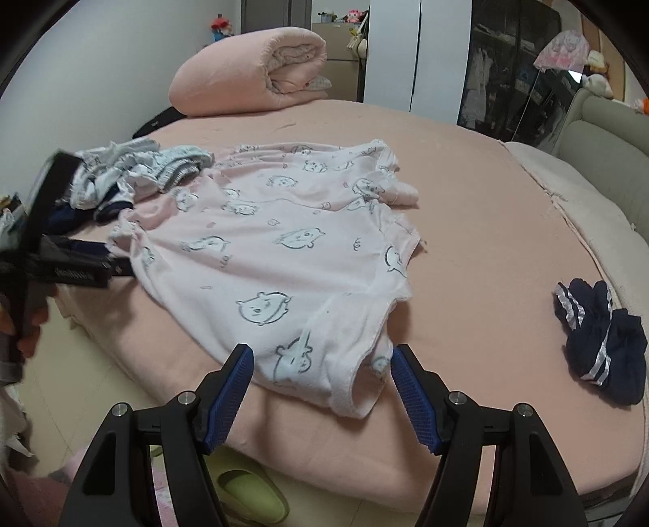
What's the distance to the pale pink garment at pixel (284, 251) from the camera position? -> About 21.7 cm
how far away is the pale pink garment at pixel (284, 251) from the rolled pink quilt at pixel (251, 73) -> About 86.8 cm
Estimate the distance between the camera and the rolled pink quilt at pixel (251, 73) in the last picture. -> About 64.0 cm
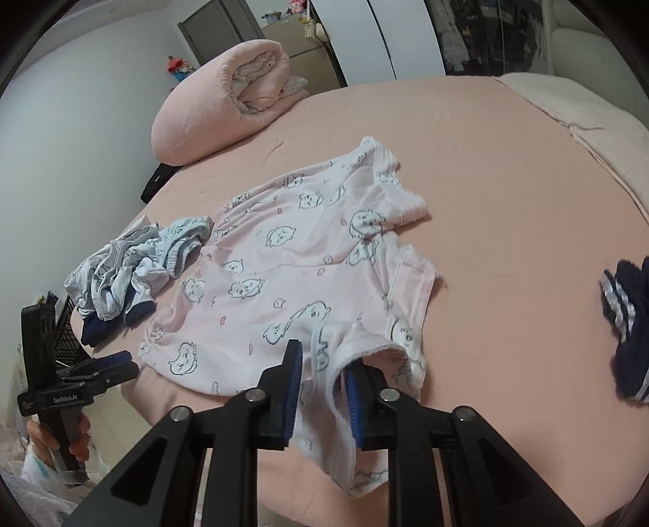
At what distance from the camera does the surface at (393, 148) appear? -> About 39.6 cm
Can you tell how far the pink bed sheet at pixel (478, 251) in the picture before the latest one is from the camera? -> About 25.3 cm
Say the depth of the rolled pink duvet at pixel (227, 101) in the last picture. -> About 65.0 cm
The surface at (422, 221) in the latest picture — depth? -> About 26.1 cm
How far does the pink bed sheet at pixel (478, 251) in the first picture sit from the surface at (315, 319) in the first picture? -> About 22.6 cm
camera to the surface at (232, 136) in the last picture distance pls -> About 79.9 cm
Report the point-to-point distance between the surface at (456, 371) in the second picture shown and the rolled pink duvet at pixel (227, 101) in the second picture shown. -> About 94.6 cm
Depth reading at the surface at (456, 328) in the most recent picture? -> About 17.7 cm
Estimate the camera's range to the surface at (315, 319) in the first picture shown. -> About 14.4 cm
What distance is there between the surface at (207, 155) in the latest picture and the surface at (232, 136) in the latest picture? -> About 17.0 cm
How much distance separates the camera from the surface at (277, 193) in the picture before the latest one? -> About 30.5 cm
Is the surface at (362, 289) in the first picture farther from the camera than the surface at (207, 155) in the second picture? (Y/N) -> N
